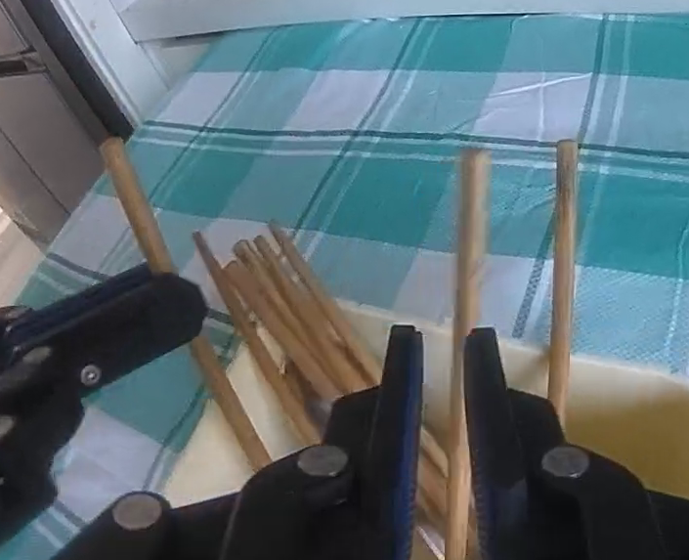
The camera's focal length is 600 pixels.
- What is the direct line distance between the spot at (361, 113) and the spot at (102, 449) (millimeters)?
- It's about 322 mm.
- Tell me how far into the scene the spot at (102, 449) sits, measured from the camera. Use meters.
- The depth is 0.372 m.
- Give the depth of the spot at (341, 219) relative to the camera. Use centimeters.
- Approximately 41.0 cm.
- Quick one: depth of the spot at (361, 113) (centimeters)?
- Its depth is about 47.2 cm.
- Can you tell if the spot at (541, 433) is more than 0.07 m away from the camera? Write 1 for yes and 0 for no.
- 1
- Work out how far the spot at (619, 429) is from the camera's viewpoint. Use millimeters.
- The depth is 165 mm.
